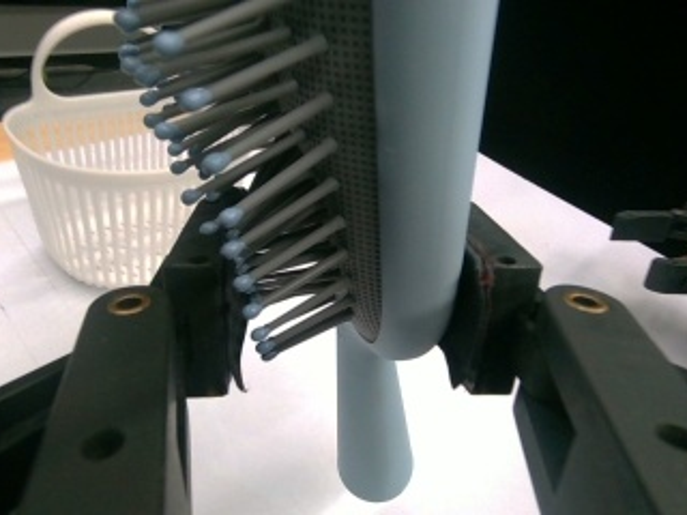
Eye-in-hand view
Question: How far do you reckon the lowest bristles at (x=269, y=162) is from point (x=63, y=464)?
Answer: 54 mm

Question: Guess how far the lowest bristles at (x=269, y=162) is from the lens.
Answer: 81 mm

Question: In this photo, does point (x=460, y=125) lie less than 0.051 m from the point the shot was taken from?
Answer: no

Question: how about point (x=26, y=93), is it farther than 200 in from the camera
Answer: no

